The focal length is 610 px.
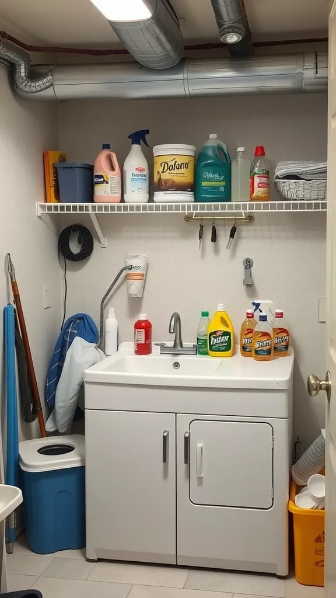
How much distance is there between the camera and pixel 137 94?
8.71 feet

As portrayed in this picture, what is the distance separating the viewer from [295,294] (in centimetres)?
294

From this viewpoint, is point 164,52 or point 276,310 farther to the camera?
point 276,310

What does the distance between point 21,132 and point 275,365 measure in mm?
1537

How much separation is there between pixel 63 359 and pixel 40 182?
0.88 meters

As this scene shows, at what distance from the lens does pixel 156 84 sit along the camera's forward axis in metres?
2.62

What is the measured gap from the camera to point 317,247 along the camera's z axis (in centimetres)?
289

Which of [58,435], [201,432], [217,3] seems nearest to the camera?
[217,3]

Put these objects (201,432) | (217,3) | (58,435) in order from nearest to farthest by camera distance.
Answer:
1. (217,3)
2. (201,432)
3. (58,435)

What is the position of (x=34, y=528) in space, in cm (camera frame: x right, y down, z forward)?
(-58, 100, 266)

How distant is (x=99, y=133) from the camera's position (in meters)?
3.06

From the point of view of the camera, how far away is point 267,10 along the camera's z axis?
236cm

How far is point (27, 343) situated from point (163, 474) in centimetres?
84

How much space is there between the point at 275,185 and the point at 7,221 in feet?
3.87

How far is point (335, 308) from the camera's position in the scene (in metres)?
1.57

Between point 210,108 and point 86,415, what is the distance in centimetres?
156

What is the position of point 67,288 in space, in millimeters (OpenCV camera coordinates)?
(-525, -53, 3172)

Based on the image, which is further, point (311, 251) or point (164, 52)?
point (311, 251)

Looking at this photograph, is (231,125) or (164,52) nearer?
(164,52)

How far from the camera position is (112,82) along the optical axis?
2.64 meters

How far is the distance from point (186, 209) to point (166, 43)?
2.46 ft

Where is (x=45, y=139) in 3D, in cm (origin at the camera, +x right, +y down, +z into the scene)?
(-60, -78, 298)

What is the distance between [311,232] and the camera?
289 centimetres
